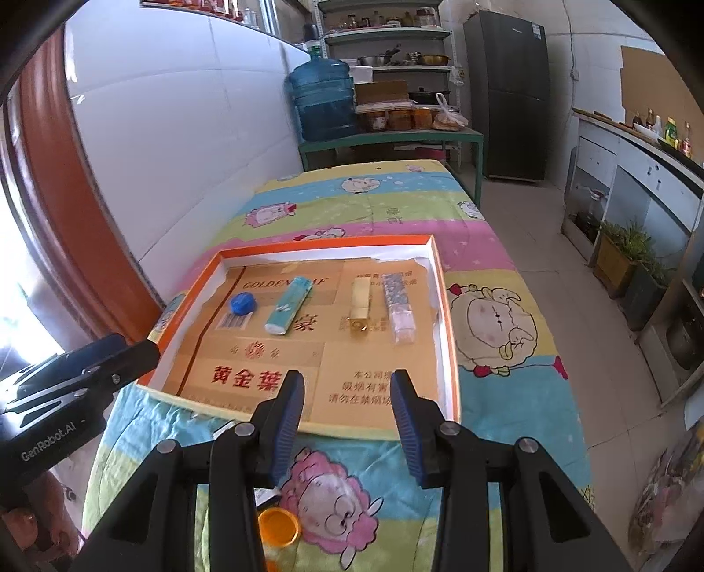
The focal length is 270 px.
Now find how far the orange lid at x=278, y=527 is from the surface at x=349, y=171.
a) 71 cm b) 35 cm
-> a) 71 cm
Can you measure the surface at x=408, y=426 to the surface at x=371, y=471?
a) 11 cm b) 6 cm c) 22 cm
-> a) 11 cm
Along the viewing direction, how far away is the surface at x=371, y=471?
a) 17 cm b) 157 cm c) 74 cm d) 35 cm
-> a) 17 cm
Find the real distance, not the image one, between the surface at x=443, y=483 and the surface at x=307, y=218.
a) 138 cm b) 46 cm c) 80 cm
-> b) 46 cm
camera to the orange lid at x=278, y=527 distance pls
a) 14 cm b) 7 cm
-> a) 14 cm
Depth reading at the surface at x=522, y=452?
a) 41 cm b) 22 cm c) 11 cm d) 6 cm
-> d) 6 cm
